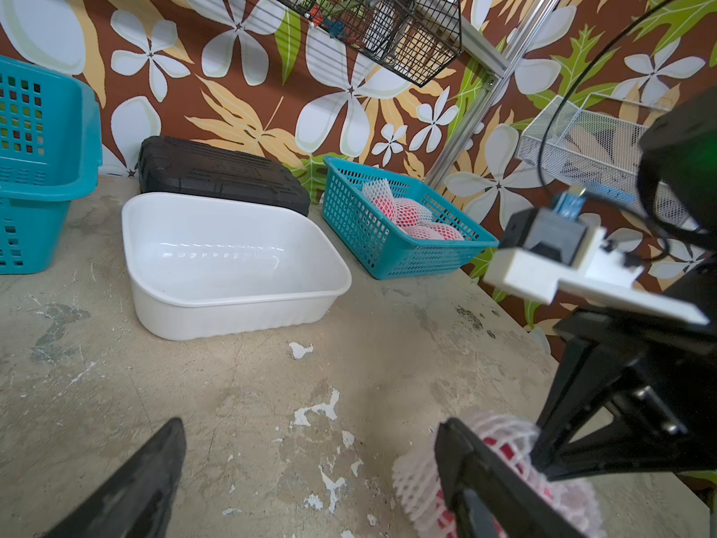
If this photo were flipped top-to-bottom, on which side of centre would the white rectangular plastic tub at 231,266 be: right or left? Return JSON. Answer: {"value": "left"}
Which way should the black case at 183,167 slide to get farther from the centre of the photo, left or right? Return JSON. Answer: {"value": "left"}
